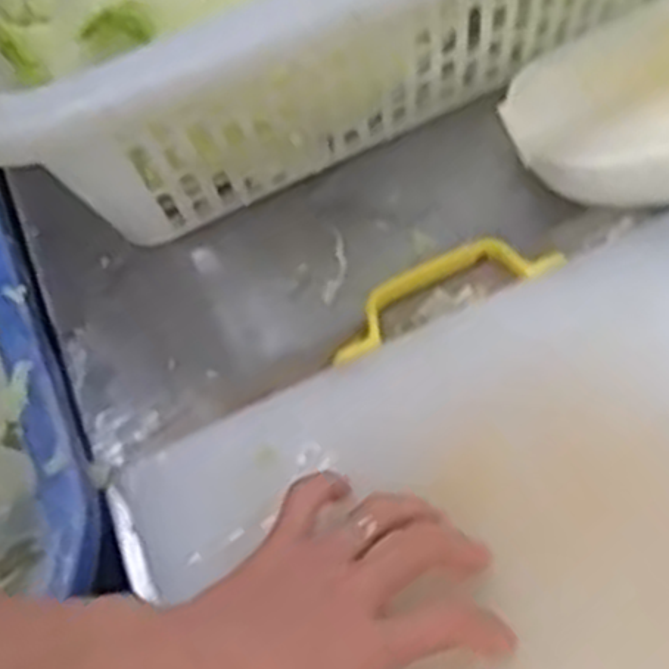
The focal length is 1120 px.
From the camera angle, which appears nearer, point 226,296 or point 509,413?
point 509,413

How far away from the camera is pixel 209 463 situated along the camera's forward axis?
0.550 meters

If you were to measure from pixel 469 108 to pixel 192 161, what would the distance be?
6.51 inches

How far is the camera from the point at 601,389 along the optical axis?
0.521 metres

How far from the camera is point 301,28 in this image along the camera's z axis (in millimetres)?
462

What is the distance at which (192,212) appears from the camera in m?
0.603

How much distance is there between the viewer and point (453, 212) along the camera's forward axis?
0.613 metres

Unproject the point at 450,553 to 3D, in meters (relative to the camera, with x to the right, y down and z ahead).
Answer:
(0.050, 0.091, 0.484)

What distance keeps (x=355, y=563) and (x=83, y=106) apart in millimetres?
212

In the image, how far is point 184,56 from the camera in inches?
17.75

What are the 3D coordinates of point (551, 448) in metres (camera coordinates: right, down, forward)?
(0.100, 0.052, 0.519)

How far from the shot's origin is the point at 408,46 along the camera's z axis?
54.2 centimetres

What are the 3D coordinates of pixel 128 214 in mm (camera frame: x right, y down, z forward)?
(-103, -62, 590)

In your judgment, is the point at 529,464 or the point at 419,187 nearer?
the point at 529,464

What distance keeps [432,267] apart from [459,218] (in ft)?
0.161

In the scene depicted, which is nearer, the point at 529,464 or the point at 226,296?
the point at 529,464

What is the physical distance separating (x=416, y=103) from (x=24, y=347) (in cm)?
23.2

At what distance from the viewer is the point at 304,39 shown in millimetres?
469

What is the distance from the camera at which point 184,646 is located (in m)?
0.441

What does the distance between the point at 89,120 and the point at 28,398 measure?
0.166 meters

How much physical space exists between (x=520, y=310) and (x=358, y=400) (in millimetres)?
89
